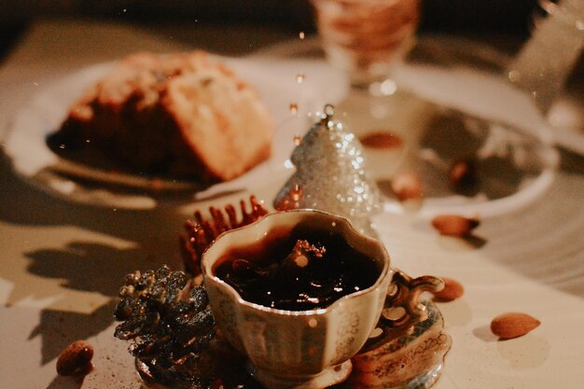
(1) what is distance of the ceramic handle near (408, 299) to the camera
Measure in centimetres.
Solution: About 39.7 centimetres
(2) From the camera's point of view, is the glitter ornament near (331, 175) more than 30 centimetres away? (Y/N)
Solution: Y
(3) What's the depth of the scattered almond near (454, 225) in this frame, in centimetres?
Solution: About 50.8 centimetres
(4) What is the distance between the camera and pixel (482, 245), in centimetres?
Solution: About 49.6 centimetres
